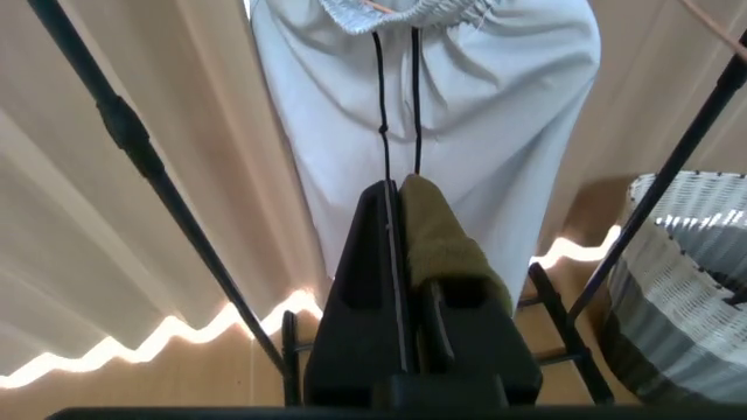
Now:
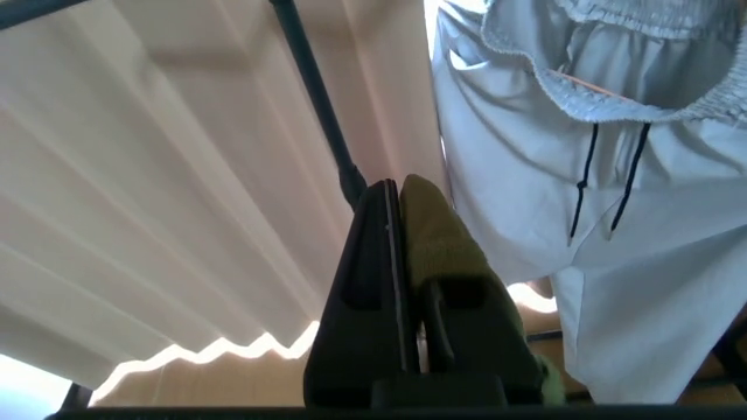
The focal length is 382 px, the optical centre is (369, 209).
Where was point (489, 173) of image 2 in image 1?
[316, 130]
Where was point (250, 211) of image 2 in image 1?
[50, 175]
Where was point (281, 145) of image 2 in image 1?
[73, 85]
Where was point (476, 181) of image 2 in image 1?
[304, 139]
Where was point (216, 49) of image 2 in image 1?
out of view
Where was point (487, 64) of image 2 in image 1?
out of view
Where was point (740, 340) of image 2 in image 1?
[581, 321]
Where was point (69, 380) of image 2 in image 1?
out of view
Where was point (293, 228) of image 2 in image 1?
[112, 199]
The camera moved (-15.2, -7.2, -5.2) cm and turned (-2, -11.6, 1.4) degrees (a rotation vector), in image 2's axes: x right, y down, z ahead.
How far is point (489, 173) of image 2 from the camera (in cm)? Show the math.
In image 1: (316, 130)
Lens distortion: small
Corrected for the turn = (316, 130) rotated by (2, 11.6, -1.4) degrees = (392, 117)
Disparity in x = 392 - 489 = -97 px
Pixels from centre = 392 - 369 = 23 px
Depth = (focal length * move right - pixels from centre * move ahead) / disparity = (382 * (-15.2) - 23 * (-5.2)) / (-97) = (-5806.4 - (-119.6)) / (-97) = -5686.8 / (-97) = 58.6 cm
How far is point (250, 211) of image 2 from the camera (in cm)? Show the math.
In image 1: (50, 175)
Lens distortion: small
Corrected for the turn = (50, 175) rotated by (2, 11.6, -1.4) degrees = (162, 173)
Disparity in x = 162 - 250 = -88 px
Pixels from centre = 162 - 369 = -207 px
Depth = (focal length * move right - pixels from centre * move ahead) / disparity = (382 * (-15.2) - (-207) * (-5.2)) / (-88) = (-5806.4 - 1076.4) / (-88) = -6882.8 / (-88) = 78.2 cm
